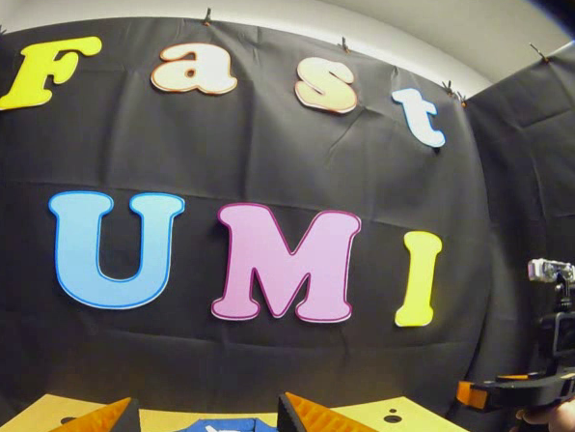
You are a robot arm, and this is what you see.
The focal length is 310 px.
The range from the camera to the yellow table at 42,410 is 400mm.
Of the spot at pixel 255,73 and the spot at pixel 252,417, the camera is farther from the spot at pixel 255,73.
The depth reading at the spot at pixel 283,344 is 683mm.
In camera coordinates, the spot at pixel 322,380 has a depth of 704mm.
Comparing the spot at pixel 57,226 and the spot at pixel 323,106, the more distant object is the spot at pixel 323,106.
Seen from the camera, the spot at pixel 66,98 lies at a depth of 618mm.
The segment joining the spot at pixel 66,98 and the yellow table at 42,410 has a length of 922mm.
